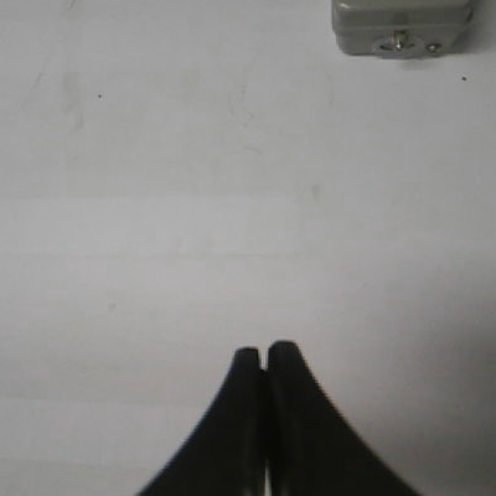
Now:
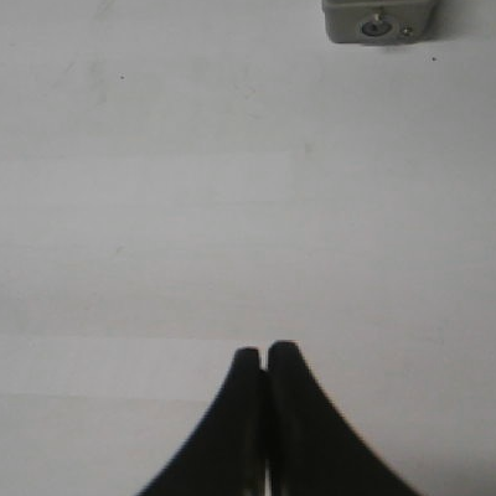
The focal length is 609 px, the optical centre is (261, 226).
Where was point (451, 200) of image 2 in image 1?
[475, 259]
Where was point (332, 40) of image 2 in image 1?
[344, 51]
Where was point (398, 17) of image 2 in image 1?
[424, 37]
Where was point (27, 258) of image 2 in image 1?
[14, 315]
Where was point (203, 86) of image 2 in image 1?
[194, 109]
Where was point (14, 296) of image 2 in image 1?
[4, 358]
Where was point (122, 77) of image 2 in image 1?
[100, 95]
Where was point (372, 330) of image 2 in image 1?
[383, 407]
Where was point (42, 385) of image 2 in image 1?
[43, 454]
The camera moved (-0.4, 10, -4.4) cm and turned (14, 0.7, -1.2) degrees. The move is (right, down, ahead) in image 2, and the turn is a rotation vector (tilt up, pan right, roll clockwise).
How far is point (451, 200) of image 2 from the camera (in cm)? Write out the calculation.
In image 1: (475, 259)
Lens distortion: small
Corrected for the turn = (475, 259) rotated by (-14, -0.7, 1.2) degrees = (474, 418)
Parallax in y = 418 - 200 = 218 px
Pixels from centre = 418 - 226 = 192 px
Depth = (focal length * move down - pixels from centre * move ahead) / parallax = (609 * 10 - 192 * (-4.4)) / 218 = (6090 - (-844.8)) / 218 = 6934.8 / 218 = 31.8 cm
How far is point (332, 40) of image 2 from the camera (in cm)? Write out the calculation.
In image 1: (344, 51)
Lens distortion: small
Corrected for the turn = (344, 51) rotated by (-14, -0.7, 1.2) degrees = (335, 206)
Parallax in y = 206 - 40 = 166 px
Pixels from centre = 206 - 226 = -20 px
Depth = (focal length * move down - pixels from centre * move ahead) / parallax = (609 * 10 - (-20) * (-4.4)) / 166 = (6090 - 88) / 166 = 6002 / 166 = 36.2 cm
